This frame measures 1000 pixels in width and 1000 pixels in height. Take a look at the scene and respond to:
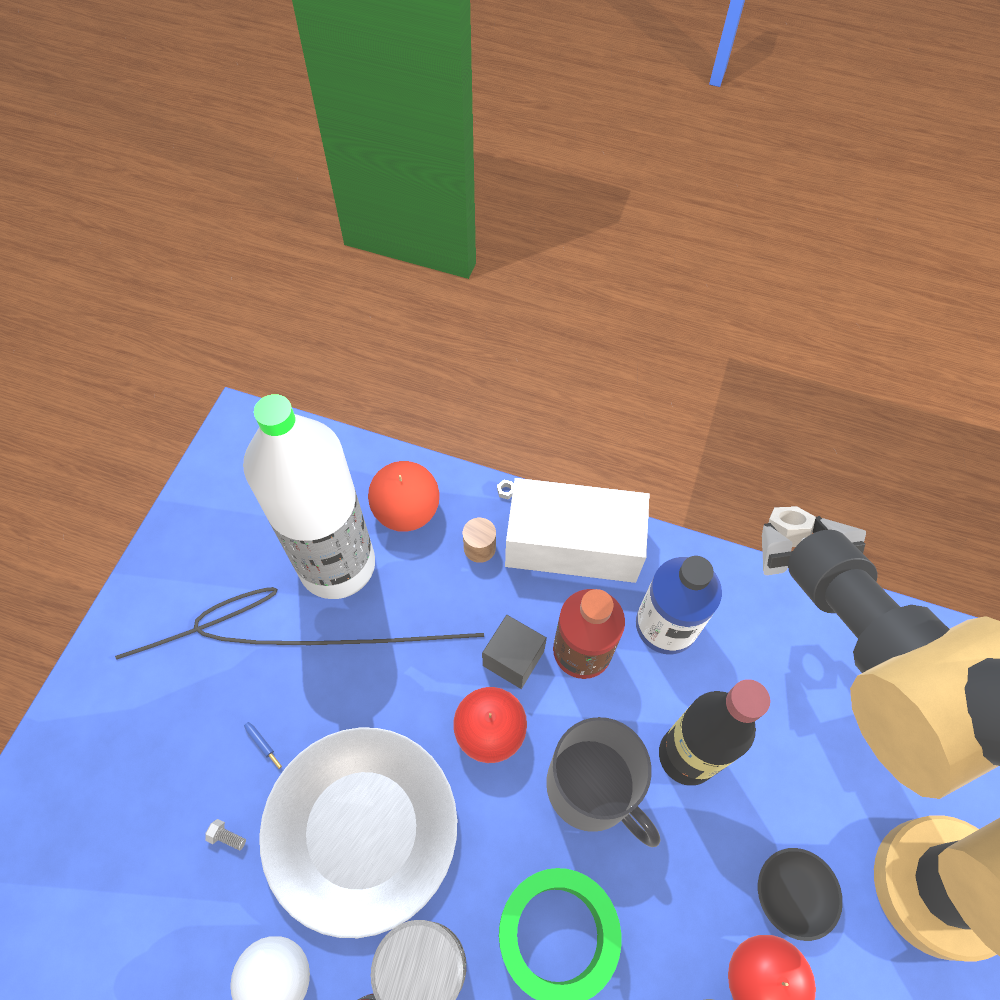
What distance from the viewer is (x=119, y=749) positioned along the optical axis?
0.844 m

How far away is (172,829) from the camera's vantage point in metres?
0.810

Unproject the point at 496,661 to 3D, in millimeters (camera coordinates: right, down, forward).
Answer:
(-4, 164, 842)

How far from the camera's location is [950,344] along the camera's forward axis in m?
2.001

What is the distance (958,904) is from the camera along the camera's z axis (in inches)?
26.47

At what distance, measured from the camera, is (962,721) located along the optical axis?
0.542 m

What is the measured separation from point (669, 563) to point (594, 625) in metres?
0.104

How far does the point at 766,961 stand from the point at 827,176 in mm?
2123

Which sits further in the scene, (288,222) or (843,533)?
(288,222)

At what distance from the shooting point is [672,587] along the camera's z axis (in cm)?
79.6

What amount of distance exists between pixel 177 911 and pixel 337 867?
0.152m

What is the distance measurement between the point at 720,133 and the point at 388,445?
1.810 m

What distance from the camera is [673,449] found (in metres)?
1.856

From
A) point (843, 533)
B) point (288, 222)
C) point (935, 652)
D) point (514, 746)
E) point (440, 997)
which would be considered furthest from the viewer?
point (288, 222)

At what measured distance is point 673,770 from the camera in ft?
2.668

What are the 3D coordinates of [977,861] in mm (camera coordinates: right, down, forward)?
(360, 273, 625)

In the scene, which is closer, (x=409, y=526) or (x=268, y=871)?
(x=268, y=871)
